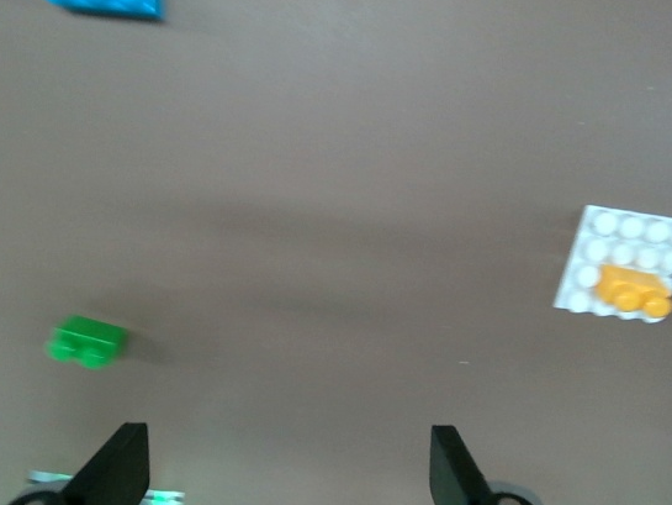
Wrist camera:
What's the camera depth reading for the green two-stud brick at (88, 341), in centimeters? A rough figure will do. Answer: It's about 52cm away.
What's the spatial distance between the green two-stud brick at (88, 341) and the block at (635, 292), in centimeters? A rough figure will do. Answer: 60cm
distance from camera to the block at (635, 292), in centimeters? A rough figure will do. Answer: 52cm.
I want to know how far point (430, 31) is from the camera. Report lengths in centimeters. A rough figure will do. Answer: About 48cm from the camera.
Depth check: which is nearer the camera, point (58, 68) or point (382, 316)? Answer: Point (58, 68), by the look of it.
